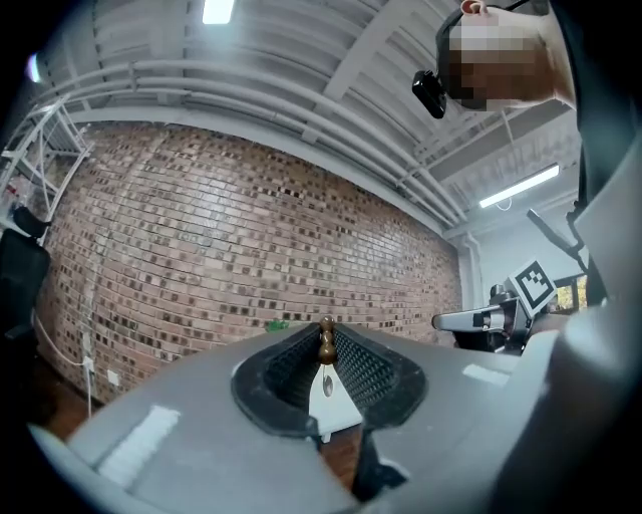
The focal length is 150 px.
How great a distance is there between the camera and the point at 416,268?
1.713 metres

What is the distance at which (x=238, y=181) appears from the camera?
947 millimetres

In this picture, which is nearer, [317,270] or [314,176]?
[317,270]

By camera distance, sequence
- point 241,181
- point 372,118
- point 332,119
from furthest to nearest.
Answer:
1. point 372,118
2. point 332,119
3. point 241,181

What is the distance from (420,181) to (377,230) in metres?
0.960

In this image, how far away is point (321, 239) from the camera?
115.9cm

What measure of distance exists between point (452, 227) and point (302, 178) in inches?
110.50

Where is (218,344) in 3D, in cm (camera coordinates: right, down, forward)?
(-59.6, 51.8, 68.3)

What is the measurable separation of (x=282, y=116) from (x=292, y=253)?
1136mm

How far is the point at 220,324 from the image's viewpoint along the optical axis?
28.30 inches

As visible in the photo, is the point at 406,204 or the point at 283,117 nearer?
the point at 283,117

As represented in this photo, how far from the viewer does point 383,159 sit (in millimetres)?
1291

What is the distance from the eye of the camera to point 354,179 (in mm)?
1524

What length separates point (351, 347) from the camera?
78mm

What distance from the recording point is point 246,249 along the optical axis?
2.912 ft

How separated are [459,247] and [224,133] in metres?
4.407

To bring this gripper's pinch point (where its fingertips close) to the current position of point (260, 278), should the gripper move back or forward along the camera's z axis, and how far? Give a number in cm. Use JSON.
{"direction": "forward", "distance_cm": 78.0}

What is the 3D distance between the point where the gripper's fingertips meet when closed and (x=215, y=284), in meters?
0.914

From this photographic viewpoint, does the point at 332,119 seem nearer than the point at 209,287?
No

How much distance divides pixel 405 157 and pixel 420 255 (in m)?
1.251

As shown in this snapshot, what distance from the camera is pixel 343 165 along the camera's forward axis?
4.915 ft

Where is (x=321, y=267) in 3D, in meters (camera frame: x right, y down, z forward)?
(-0.011, 0.101, 1.104)

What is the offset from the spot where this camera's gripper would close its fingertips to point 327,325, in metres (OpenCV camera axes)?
(-0.005, -0.001, -0.006)

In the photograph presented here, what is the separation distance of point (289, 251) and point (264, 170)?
2.250 ft

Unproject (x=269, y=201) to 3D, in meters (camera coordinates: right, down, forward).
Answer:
(-0.388, -0.380, 1.029)

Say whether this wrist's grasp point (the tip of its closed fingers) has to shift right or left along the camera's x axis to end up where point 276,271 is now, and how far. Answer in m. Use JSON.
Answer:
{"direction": "left", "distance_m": 0.309}

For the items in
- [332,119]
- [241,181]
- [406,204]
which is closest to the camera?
[241,181]
